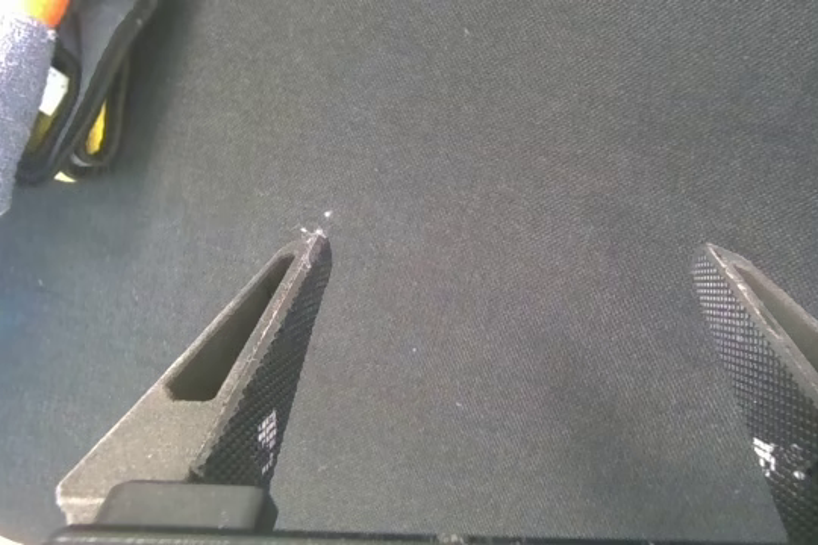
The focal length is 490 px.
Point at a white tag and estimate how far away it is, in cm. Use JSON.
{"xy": [56, 84], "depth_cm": 25.9}
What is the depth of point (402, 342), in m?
0.249
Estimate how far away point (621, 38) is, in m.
0.223
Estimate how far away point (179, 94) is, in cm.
28.4
